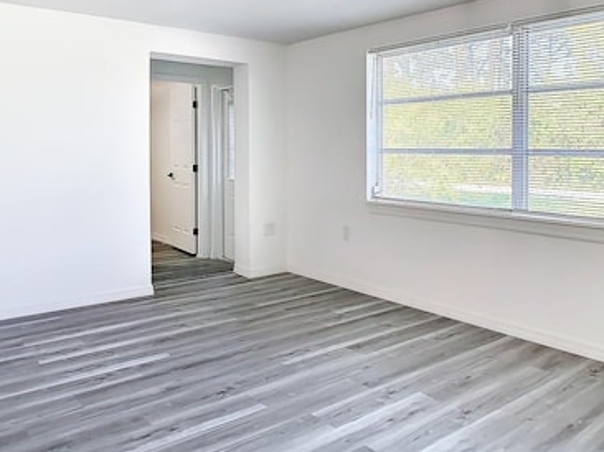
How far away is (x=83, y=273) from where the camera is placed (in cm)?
483

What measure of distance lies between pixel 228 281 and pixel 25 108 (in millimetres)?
2354

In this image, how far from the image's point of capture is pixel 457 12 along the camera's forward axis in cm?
389

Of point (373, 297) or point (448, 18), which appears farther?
point (373, 297)

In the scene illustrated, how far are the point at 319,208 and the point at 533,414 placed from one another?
3160 mm

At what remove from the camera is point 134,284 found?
16.6 feet

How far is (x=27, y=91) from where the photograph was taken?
4.40 m

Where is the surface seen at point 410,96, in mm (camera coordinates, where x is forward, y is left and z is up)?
(4470, -923, 1105)

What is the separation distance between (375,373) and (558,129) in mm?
1935

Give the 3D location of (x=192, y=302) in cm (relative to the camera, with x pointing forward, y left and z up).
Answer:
(490, 91, -63)

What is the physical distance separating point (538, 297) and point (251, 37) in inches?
140

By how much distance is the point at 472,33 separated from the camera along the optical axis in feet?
12.5

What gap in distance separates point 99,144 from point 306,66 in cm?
207

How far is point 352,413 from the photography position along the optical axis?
278 cm

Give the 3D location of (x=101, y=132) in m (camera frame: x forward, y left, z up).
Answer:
(4.75, 1.66, 0.80)

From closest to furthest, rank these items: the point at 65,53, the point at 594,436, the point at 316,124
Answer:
the point at 594,436, the point at 65,53, the point at 316,124

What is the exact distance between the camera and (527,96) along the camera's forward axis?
352 cm

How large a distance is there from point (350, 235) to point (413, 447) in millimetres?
2820

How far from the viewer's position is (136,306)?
190 inches

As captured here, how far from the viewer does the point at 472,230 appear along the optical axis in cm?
397

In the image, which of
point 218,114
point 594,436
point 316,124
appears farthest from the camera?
point 218,114

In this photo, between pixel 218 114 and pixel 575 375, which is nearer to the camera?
pixel 575 375
